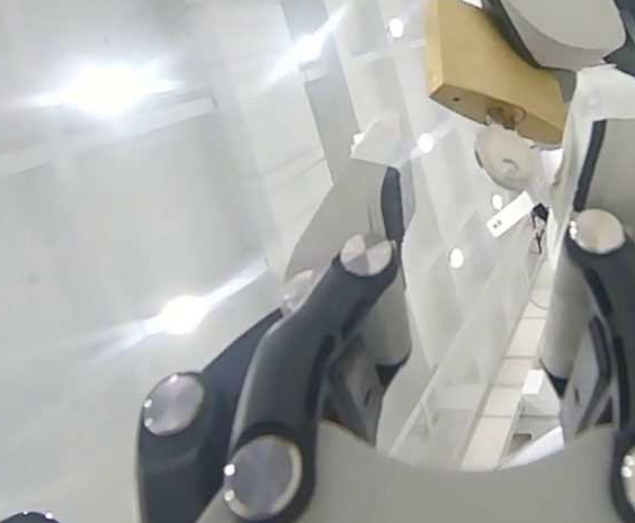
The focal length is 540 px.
Comparing how far the padlock near (488, 78) and the point at (181, 115) are from the camera, the nearer is the padlock near (488, 78).
The estimated depth of the point at (26, 377) from the camera is 3.66 metres.
Measured in 3D, the distance from the point at (366, 358) to the padlock near (488, 78) is 0.12 metres.
The distance of the point at (279, 105) from the point at (170, 460) is about 4.67 metres.
The estimated depth of the point at (366, 358) from the camera is 0.11 metres.
Relative to the camera, the point at (244, 285) sits at a depth of 4.73 metres.
The z-distance from the camera to the point at (170, 460) is 0.09 metres.
